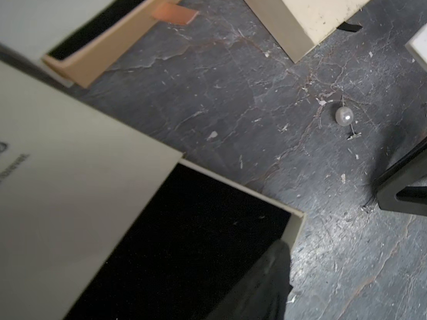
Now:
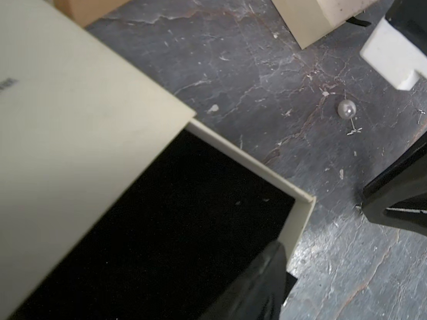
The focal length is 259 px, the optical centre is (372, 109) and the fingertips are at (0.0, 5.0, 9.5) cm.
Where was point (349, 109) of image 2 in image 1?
[347, 116]
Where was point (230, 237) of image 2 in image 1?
[231, 253]
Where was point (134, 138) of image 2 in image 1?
[130, 186]
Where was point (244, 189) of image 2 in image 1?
[240, 210]
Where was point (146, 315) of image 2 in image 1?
out of view
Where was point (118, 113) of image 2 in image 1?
[113, 166]
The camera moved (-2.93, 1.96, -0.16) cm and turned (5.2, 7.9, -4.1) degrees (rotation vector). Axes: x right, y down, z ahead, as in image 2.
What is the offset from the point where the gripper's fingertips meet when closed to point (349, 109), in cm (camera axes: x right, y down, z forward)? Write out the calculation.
Match in image 1: (347, 116)
Lens distortion: small
Without the rotation = (347, 116) rotated by (-5.2, -7.9, 4.1) degrees = (309, 137)
Shift in x = 309 - 349 = -40 px
Pixels from centre = 309 - 372 = -63 px
Depth = (focal length × move right - pixels from centre × move ahead) / shift = (259 × (-2.93) - (-63) × (-0.16)) / (-40) = (-758.87 - 10.08) / (-40) = -768.95 / (-40) = 19.2 cm
Right of the camera = (x - centre x) × depth / focal length = (349 - 372) × 19.2 / 259 = -1.7 cm
Down from the camera = (y - centre y) × depth / focal length = (109 - 109) × 19.2 / 259 = 0.0 cm
Offset = (right, down, depth) - fingertips = (-1.7, 0.0, 19.2) - (0.0, 5.0, 9.5) = (-1.7, -5.0, 9.7) cm
If I closed now, would that point be between the fingertips? no
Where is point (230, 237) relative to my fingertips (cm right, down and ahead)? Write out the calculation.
Match in image 1: (231, 253)
Lens distortion: small
Without the rotation = (231, 253) rotated by (-5.2, -7.9, 4.1) degrees = (157, 288)
Shift in x = 157 - 230 = -73 px
Pixels from centre = 157 - 372 = -215 px
Depth = (focal length × move right - pixels from centre × move ahead) / shift = (259 × (-2.93) - (-215) × (-0.16)) / (-73) = (-758.87 - 34.4) / (-73) = -793.27 / (-73) = 10.9 cm
Right of the camera ≈ -6.0 cm
Down from the camera ≈ 5.1 cm
Offset = (right, down, depth) - fingertips = (-6.0, 5.1, 10.9) - (0.0, 5.0, 9.5) = (-6.0, 0.1, 1.4) cm
If I closed now, would that point be between the fingertips? no
